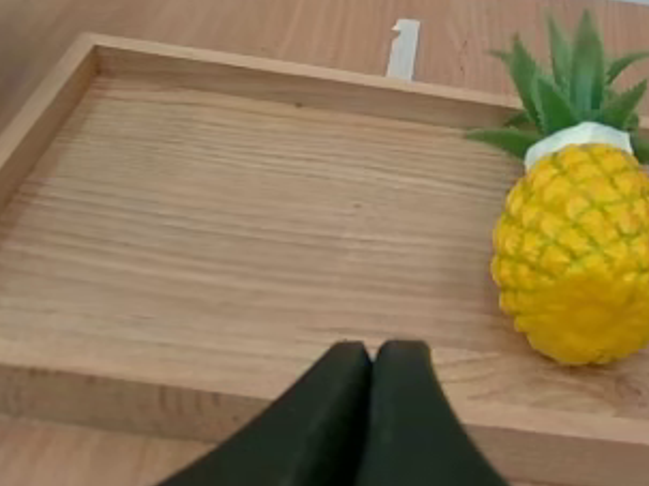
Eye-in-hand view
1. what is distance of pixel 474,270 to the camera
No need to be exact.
I'd estimate 29 cm.
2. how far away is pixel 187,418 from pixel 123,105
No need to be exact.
Around 15 cm.
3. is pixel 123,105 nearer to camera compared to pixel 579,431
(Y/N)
N
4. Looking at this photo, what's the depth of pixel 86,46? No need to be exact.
The camera is 35 cm from pixel 86,46.
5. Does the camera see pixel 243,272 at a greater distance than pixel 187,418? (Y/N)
Y
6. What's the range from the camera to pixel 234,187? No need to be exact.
About 32 cm.
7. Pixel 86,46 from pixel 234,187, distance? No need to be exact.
Around 9 cm, point to point.
